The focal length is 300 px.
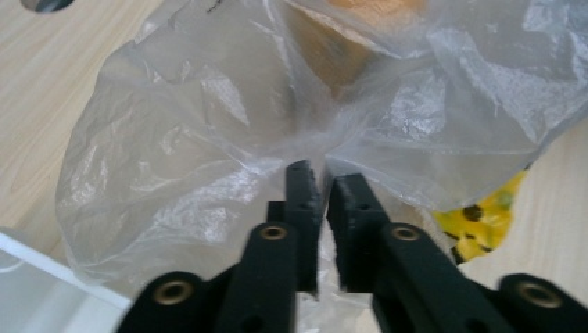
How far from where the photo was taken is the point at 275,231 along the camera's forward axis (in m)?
0.07

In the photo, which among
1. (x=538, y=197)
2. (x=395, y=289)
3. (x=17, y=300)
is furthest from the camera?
(x=538, y=197)

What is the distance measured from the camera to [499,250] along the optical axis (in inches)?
8.38

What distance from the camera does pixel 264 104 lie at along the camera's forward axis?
186 millimetres

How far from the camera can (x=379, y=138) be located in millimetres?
134

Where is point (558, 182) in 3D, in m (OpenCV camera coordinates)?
(0.205, 0.012, 0.232)

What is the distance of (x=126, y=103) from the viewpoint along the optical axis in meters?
0.19

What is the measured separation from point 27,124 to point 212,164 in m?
0.17

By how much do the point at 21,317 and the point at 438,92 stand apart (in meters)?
0.26

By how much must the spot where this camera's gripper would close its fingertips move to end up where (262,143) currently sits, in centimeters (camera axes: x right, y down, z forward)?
(-2.9, -2.2, 7.0)

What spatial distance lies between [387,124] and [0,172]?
0.874ft

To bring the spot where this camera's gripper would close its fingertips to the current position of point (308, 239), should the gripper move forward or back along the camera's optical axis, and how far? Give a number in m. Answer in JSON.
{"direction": "back", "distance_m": 0.034}

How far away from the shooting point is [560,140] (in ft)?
0.80

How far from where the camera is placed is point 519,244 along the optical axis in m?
0.21

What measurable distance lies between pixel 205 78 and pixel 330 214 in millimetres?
131

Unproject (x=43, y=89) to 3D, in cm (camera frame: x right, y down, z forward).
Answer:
(-20.0, -6.2, 23.9)

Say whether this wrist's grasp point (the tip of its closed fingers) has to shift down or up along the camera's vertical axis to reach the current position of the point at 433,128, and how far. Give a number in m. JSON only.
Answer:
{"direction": "up", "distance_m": 0.025}

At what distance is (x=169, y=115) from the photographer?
0.18 metres

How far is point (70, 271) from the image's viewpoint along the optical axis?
0.387 feet

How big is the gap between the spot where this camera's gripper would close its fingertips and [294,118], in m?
0.08

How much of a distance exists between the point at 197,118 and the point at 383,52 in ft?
0.38

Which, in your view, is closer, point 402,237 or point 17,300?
point 402,237

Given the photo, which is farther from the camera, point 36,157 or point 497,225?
point 36,157

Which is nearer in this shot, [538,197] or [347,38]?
[347,38]

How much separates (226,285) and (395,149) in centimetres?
9.5

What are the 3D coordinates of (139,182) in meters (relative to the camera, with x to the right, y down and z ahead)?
(-0.089, 0.009, 0.172)

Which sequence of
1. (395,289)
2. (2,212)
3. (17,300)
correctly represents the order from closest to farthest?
(395,289), (17,300), (2,212)
